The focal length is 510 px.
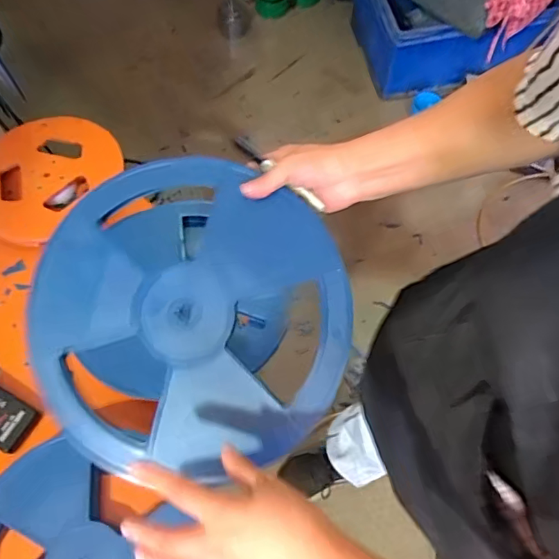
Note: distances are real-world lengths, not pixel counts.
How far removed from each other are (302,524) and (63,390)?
11.35 inches

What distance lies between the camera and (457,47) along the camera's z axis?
145.7cm

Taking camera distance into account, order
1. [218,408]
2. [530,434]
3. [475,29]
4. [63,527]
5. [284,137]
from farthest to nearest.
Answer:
[284,137] → [475,29] → [63,527] → [218,408] → [530,434]

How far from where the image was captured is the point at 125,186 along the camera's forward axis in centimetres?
52.1

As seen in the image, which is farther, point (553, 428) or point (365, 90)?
point (365, 90)

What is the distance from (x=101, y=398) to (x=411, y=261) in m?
0.910

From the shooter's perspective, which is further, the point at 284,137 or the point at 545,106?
the point at 284,137

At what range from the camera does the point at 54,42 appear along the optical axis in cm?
150.3

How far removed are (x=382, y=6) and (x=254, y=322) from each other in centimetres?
113.5

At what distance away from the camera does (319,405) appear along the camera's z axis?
49.2 cm

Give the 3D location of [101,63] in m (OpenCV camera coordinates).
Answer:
(-0.580, -0.703, 1.618)

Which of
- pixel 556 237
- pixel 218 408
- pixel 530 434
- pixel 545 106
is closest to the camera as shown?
pixel 556 237

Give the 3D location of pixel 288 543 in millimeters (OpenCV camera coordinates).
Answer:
(6, 175, 344)

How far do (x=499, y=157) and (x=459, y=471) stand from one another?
9.95 inches

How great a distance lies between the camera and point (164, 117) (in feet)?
5.896

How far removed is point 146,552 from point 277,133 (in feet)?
4.353

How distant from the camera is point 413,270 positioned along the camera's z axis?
1.369 meters

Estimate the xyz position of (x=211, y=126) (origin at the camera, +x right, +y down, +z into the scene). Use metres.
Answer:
(-0.203, -0.456, 1.502)

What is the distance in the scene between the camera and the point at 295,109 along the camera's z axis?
1565mm

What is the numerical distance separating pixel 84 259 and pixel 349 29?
4.821ft

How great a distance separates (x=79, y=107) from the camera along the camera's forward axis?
1.629 metres

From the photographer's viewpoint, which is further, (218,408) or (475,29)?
(475,29)

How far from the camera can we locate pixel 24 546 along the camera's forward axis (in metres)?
0.641
